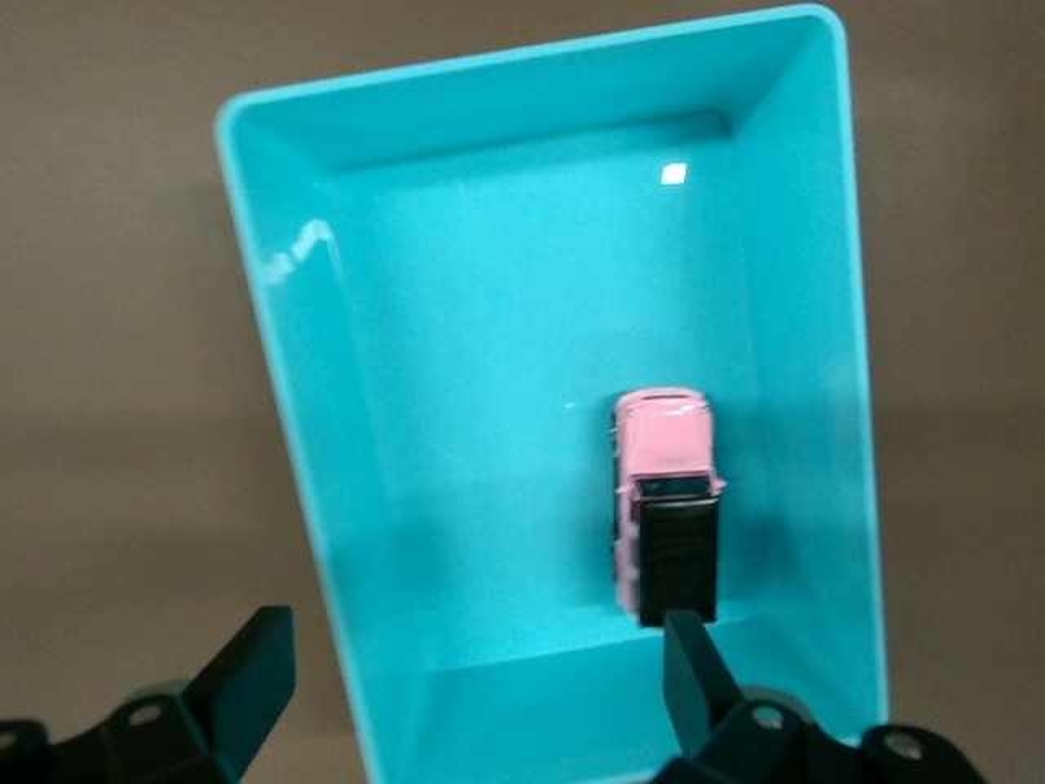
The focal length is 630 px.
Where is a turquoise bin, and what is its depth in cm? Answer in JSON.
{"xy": [490, 327], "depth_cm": 31.1}
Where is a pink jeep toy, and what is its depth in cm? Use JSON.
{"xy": [662, 490], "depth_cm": 25.7}
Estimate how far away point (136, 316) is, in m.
0.310
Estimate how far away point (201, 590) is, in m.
0.336
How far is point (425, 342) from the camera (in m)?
0.313
